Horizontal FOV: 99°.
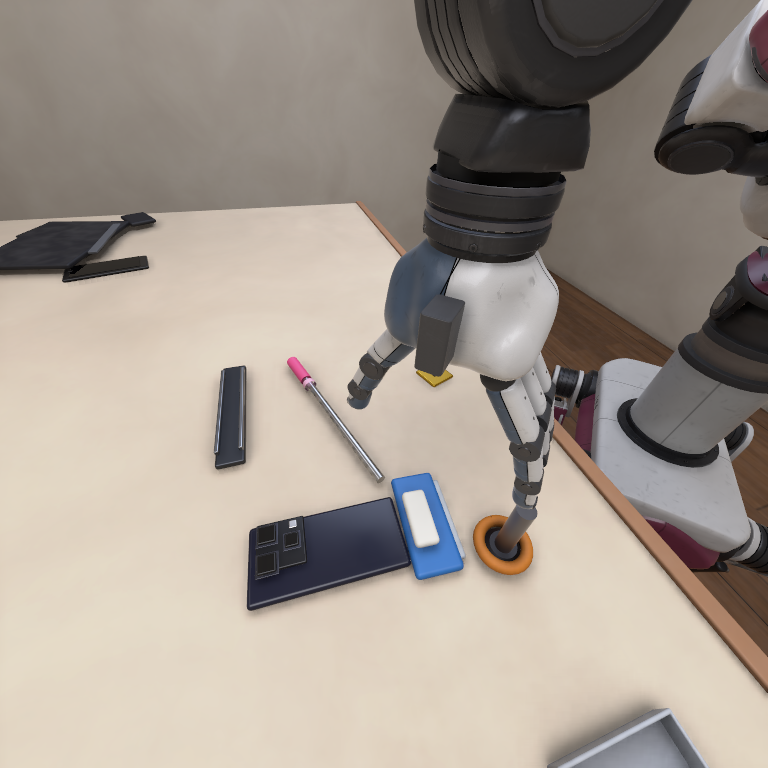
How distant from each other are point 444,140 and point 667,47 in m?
2.723

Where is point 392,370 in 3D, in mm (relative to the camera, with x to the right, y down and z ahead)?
(14, -22, 545)

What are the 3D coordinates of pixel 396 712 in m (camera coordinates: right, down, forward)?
(0.010, 0.251, 0.250)

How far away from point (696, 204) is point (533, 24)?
2.441 metres

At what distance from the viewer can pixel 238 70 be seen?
1680 millimetres

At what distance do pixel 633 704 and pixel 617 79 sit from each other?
1.308 ft

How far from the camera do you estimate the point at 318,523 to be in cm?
34.6

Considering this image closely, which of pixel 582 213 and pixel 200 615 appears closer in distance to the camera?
pixel 200 615

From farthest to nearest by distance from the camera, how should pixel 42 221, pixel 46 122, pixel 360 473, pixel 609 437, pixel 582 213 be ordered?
pixel 582 213 > pixel 46 122 > pixel 42 221 > pixel 609 437 > pixel 360 473

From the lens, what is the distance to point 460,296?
5.89 inches

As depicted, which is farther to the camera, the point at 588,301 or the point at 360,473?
the point at 588,301

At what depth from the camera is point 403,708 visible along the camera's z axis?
0.826 feet

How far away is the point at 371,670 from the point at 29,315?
0.851 metres

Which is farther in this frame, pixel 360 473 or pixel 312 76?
pixel 312 76

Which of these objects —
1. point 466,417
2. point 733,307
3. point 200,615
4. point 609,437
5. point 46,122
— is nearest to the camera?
point 200,615

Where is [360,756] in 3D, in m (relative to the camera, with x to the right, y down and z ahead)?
(-0.017, 0.265, 0.233)

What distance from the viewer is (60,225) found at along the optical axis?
938 millimetres

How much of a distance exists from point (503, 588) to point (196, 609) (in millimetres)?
283

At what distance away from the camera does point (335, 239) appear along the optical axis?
0.979m

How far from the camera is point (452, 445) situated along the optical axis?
1.429 feet

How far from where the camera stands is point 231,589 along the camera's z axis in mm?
307

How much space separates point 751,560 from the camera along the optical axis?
63.9cm

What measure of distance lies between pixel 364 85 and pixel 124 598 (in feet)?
8.053
